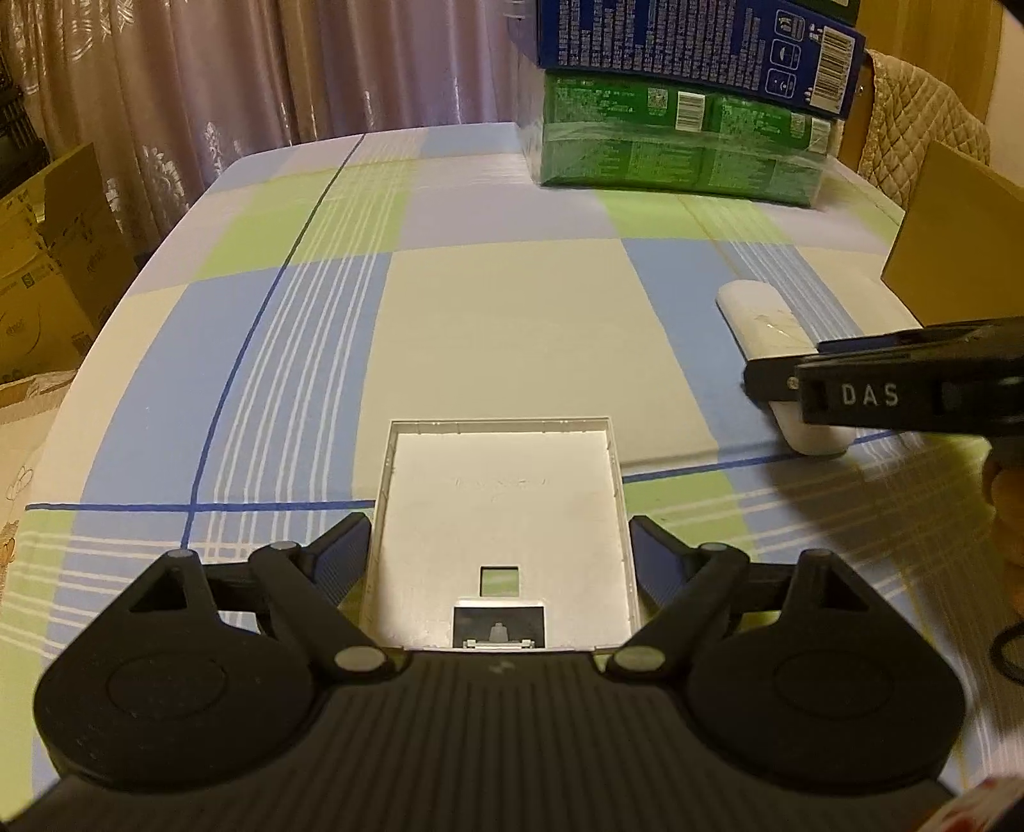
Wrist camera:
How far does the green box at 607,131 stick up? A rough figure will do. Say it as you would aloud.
Nine centimetres.
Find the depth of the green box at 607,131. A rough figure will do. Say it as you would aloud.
Thirty centimetres.
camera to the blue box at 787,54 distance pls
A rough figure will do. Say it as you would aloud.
Twenty-four centimetres.
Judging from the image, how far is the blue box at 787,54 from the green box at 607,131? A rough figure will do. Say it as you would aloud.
Seventeen centimetres.
